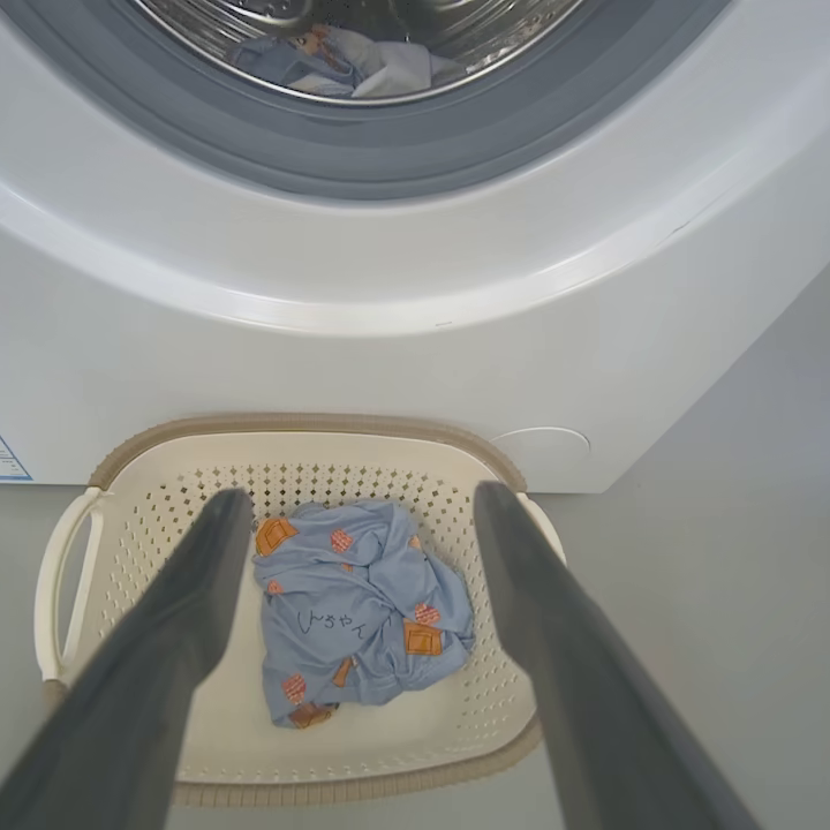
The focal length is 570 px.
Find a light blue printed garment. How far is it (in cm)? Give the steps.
Position in the image: (364, 615)
Opposite edges: (327, 509), (382, 703)
Size in the image = sqrt((382 - 327)^2 + (703 - 509)^2) = 202 px
Physical size: about 14.5 cm
Depth = focal length * physical size / size in the image = 570 * 14.5 / 202 = 40.9 cm
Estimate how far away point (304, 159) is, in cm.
28.3
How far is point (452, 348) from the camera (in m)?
0.36
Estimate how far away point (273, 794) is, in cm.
27.9
